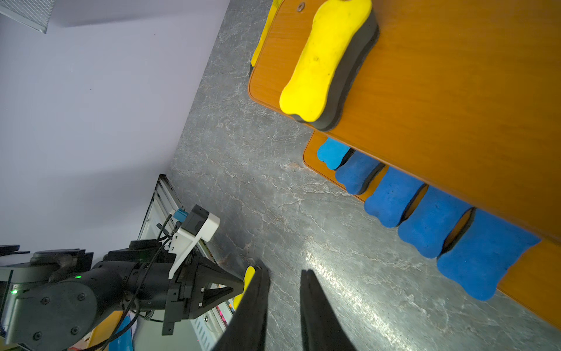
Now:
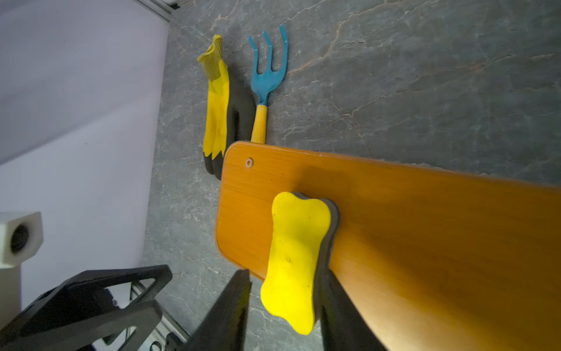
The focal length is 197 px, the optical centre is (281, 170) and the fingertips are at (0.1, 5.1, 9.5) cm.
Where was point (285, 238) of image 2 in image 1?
[318, 40]
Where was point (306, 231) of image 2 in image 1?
[342, 26]
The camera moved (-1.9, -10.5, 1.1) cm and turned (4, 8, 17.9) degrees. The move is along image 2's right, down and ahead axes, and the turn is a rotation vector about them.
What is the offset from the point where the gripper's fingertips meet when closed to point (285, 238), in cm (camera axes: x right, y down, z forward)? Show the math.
Match in image 1: (318, 40)
Lens distortion: small
With the camera's turn undone = (318, 40) rotated by (-4, -8, -17.9) degrees = (252, 58)
Disparity in y = 58 - 238 = -180 px
Pixels from centre = 58 - 170 = -112 px
Depth = (focal length * move down - pixels from centre * move ahead) / disparity = (197 * (-10.5) - (-112) * 1.1) / (-180) = (-2068.5 - (-123.2)) / (-180) = -1945.3 / (-180) = 10.8 cm
Right of the camera ~ 0.2 cm
Down from the camera ~ 3.5 cm
From the fingertips = (right, down, depth) - fingertips = (0.2, 3.5, 10.8) - (0.1, 5.1, 9.5) = (0.1, -1.6, 1.3) cm
Would the fingertips close on that exact spot? no
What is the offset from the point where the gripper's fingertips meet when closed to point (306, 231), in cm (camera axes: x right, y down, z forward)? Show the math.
Match in image 1: (342, 26)
Lens distortion: small
With the camera's turn undone = (342, 26) rotated by (-4, -8, -17.9) degrees = (270, 41)
Disparity in y = 41 - 231 = -190 px
Pixels from centre = 41 - 170 = -129 px
Depth = (focal length * move down - pixels from centre * move ahead) / disparity = (197 * (-10.5) - (-129) * 1.1) / (-190) = (-2068.5 - (-141.9)) / (-190) = -1926.6 / (-190) = 10.1 cm
Right of the camera ~ 1.3 cm
Down from the camera ~ 2.9 cm
From the fingertips = (right, down, depth) - fingertips = (1.3, 2.9, 10.1) - (0.1, 5.1, 9.5) = (1.2, -2.2, 0.6) cm
Would the fingertips close on that exact spot? no
